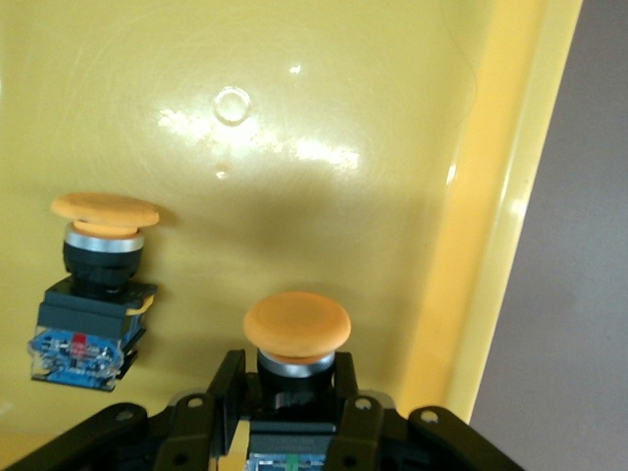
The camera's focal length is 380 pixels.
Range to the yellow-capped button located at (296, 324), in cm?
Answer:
It's about 13.6 cm away.
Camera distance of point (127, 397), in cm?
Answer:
It's roughly 18.9 cm from the lens.
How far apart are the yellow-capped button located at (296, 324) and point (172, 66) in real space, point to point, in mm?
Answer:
Somewhere around 123 mm.
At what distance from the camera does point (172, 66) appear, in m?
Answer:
About 0.165 m.
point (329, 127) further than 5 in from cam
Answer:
yep
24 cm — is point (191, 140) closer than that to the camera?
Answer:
yep
